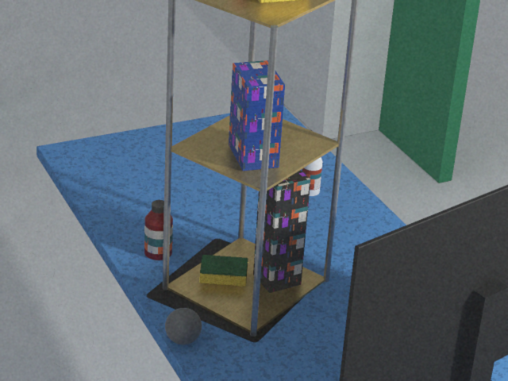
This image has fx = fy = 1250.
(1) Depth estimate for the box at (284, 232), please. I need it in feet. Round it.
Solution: Approximately 8 feet.
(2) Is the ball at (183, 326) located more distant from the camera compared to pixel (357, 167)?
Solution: no
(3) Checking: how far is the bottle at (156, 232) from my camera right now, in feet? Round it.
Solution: That's 8 feet.
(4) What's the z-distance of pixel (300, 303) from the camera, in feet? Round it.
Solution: About 8 feet.
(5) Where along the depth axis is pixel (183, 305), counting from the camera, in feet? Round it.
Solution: It's about 8 feet away.
